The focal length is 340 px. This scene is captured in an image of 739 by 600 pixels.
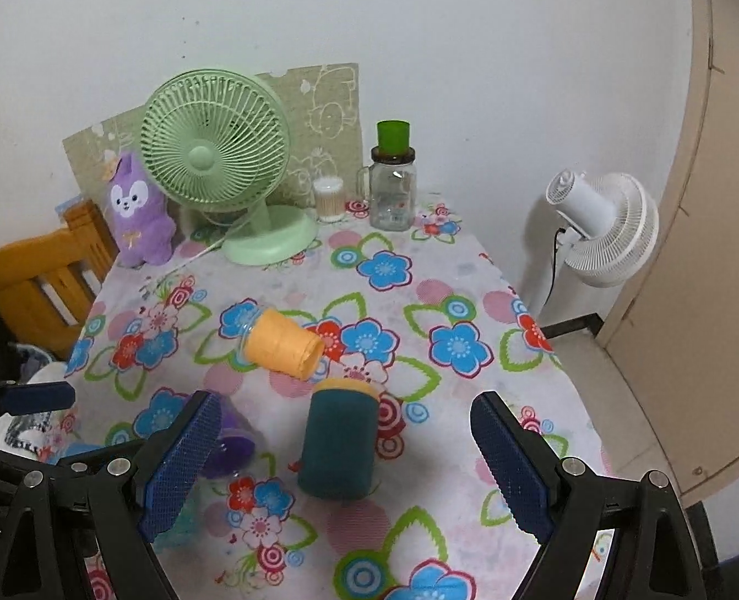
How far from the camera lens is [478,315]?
441 millimetres

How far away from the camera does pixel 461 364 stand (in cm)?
38.4

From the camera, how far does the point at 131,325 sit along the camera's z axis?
43.8cm

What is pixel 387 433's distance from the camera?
1.074 feet

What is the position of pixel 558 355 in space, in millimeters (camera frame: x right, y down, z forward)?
(790, 228, 1242)

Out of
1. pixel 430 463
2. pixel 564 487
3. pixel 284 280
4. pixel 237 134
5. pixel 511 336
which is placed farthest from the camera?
pixel 284 280

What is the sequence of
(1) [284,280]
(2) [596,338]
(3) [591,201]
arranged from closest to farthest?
1. (1) [284,280]
2. (3) [591,201]
3. (2) [596,338]

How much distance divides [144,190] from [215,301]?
255mm

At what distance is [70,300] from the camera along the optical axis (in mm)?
605

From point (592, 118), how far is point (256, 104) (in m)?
0.794

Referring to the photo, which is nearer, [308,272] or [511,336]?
[511,336]

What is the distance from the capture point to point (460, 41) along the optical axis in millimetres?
483

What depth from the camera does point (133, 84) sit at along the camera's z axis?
39.8 centimetres

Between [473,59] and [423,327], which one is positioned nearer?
[423,327]

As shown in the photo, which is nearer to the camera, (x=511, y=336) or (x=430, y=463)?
(x=430, y=463)

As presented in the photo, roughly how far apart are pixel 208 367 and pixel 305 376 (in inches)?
5.36

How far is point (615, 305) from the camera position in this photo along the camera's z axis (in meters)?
1.123

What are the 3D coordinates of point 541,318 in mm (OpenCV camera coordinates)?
(680, 73, 1216)

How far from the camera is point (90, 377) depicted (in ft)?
1.190

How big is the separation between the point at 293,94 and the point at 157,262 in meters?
0.396

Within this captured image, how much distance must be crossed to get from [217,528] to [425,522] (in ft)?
0.648

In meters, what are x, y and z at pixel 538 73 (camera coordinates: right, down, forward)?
(0.374, -0.484, 0.542)

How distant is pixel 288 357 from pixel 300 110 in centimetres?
44.4
